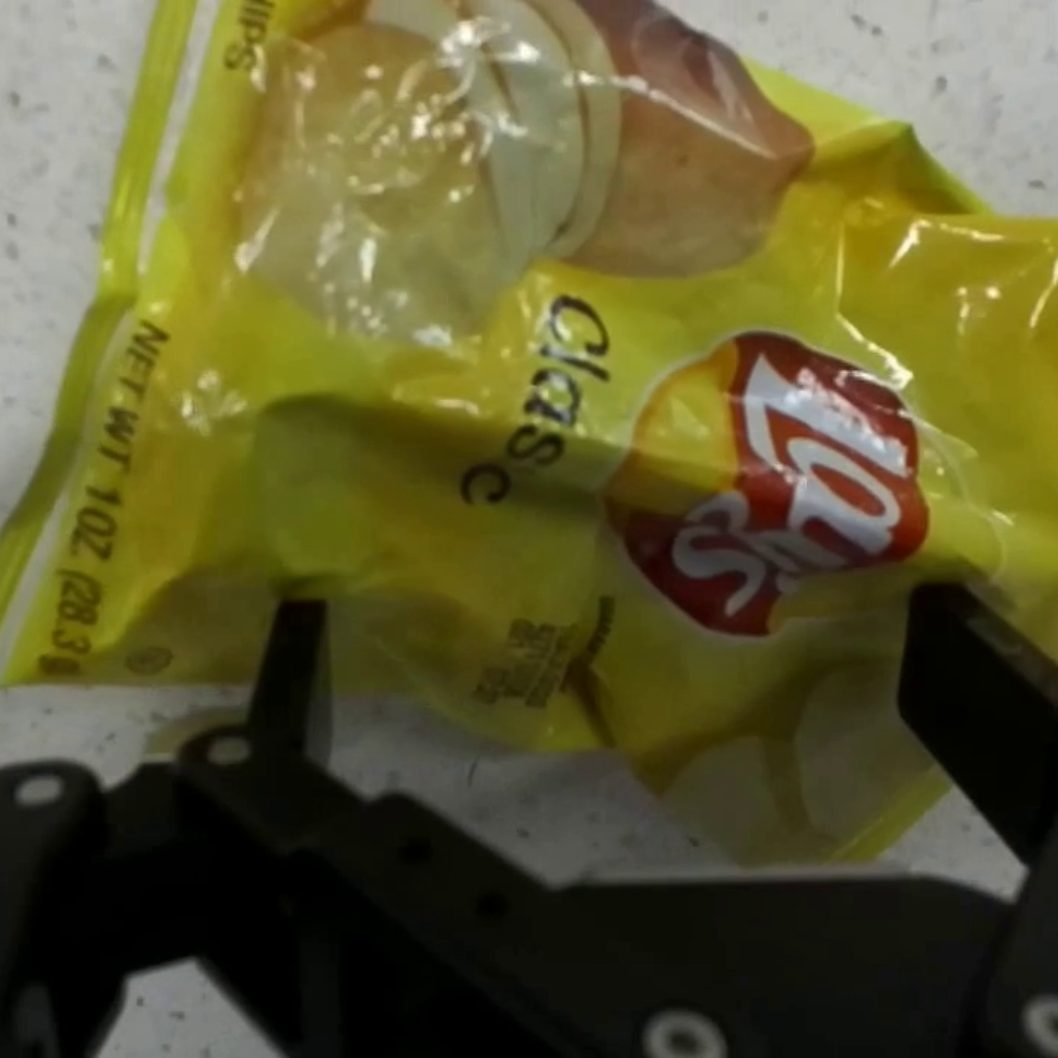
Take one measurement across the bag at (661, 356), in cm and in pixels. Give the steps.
True size ≈ 10.3 cm
Edge pixels: (535, 750), (756, 62)
Size in the image = √((756 − 535)² + (750 − 62)²) = 723 px
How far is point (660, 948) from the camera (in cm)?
8.8
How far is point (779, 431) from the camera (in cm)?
14.0
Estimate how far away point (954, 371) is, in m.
0.151
